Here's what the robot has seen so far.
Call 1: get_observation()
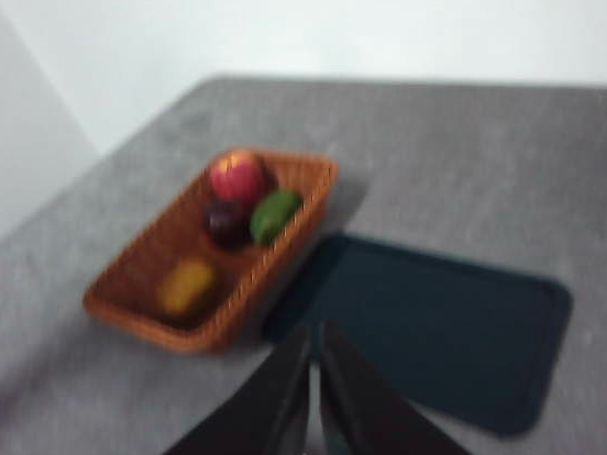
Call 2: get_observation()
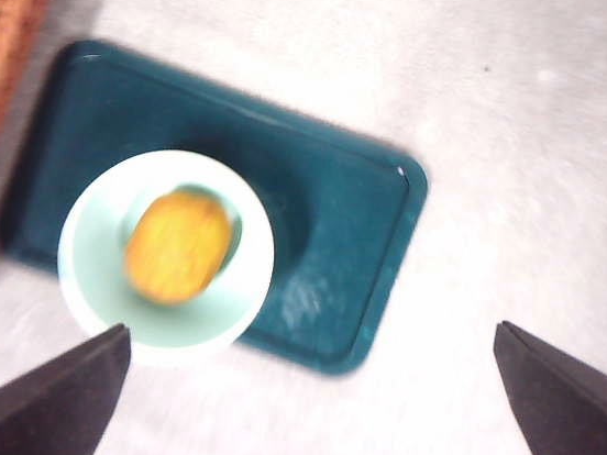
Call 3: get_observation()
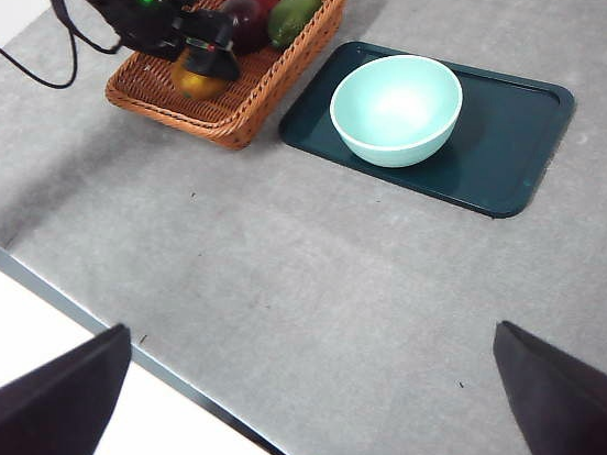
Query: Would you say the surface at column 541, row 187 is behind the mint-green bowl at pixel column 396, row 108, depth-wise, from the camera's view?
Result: No.
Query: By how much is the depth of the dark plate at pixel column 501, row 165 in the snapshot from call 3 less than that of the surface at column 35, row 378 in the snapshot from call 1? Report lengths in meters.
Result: 0.106
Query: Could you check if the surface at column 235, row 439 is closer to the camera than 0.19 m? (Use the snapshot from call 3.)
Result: No.
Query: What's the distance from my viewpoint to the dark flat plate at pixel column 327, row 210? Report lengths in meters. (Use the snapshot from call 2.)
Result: 0.338
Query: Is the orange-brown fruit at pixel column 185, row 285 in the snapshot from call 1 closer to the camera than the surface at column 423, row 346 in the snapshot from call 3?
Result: No.
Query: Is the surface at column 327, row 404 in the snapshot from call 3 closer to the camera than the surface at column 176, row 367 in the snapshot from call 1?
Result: Yes.
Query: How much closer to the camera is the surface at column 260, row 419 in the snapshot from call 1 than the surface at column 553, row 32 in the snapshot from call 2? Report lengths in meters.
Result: 0.254
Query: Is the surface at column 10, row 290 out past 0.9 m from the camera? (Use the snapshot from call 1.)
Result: No.
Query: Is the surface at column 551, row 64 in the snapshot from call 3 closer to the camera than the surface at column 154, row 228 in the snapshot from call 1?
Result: Yes.
